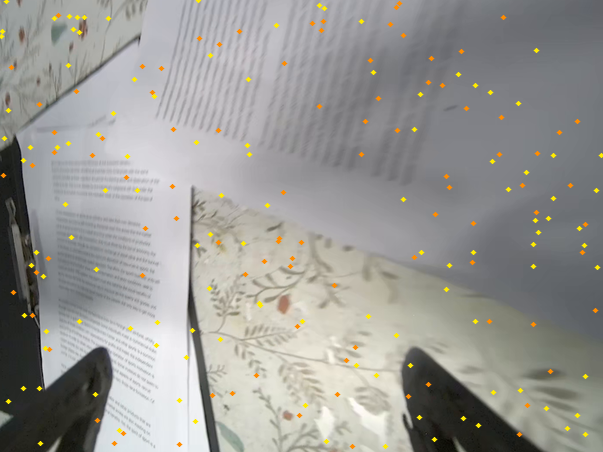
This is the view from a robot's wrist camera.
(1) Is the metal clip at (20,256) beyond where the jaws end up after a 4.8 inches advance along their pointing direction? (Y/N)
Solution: Y.
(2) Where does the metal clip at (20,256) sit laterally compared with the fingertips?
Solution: 9.3 inches to the left, approximately.
